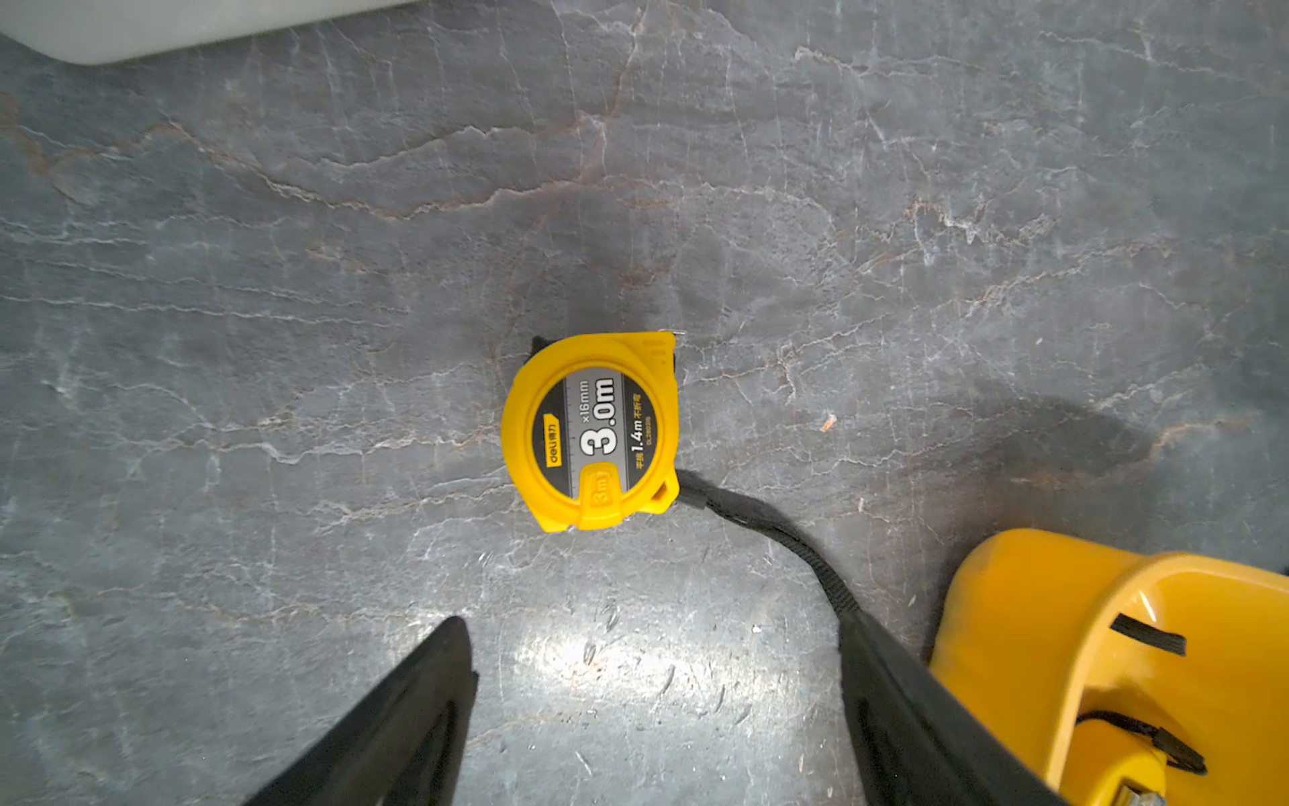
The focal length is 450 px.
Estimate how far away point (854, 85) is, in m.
0.190
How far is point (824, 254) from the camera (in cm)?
19.1
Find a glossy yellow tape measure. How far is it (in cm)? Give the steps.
Position in the image: (593, 404)
Edge pixels: (586, 335), (594, 528)
Size in the image = √((594 − 586)² + (528 − 335)²) = 193 px
Actual size ≈ 5.8 cm
Depth = focal length × actual size / size in the image = 450 × 5.8 / 193 = 13.5 cm
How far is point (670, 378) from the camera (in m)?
0.151
